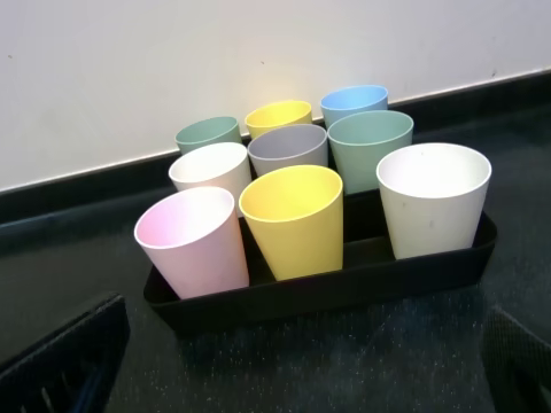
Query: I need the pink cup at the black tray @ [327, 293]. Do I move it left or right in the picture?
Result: Right.
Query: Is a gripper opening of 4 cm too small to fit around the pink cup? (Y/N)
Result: Y.
